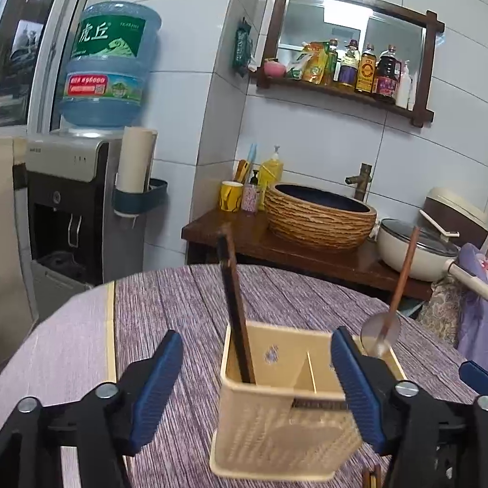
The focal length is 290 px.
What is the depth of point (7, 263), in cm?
67.6
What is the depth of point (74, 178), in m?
0.622
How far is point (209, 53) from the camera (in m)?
0.711
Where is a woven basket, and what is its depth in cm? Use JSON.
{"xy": [317, 226], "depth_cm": 81.1}
